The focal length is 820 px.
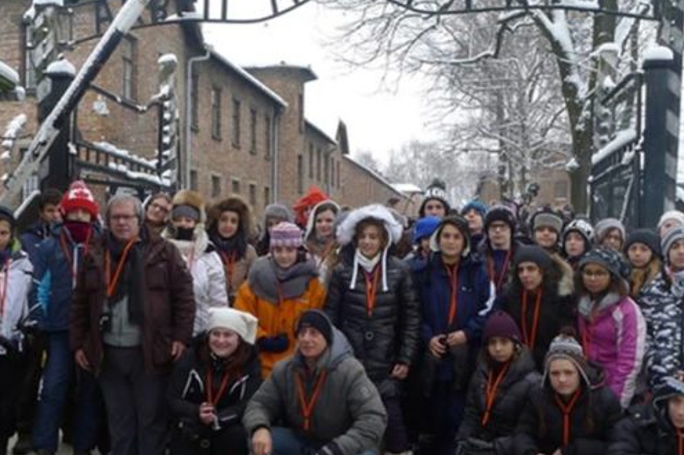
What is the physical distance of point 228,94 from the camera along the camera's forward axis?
94.1 ft

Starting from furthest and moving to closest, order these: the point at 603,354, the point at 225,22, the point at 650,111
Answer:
the point at 225,22 > the point at 650,111 > the point at 603,354

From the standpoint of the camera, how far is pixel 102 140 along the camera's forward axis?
1999 centimetres

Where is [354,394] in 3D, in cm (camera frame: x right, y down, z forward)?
(7, 94, 466)

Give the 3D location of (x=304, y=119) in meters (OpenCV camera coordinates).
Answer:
(-1.75, -5.09, 38.89)

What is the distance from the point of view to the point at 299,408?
478 cm

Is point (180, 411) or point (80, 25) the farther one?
point (80, 25)

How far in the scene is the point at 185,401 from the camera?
4865 mm

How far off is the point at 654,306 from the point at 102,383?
3.37 meters

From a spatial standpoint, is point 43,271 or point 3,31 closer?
point 43,271

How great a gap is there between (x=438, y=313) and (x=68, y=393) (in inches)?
100

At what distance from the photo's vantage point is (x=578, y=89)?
44.6 ft

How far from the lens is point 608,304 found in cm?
476

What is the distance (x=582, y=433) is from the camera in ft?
14.5

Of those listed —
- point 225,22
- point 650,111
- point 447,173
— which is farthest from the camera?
point 447,173

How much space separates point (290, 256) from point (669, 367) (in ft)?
7.84

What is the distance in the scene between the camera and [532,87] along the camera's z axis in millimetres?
24267

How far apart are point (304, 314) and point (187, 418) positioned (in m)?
0.91

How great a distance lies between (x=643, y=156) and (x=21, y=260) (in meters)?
4.93

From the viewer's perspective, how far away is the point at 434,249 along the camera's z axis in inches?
216

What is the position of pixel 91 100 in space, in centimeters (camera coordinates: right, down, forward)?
(-606, -308, 2010)

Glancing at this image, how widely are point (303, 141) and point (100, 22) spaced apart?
30216mm

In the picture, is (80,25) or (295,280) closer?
(295,280)
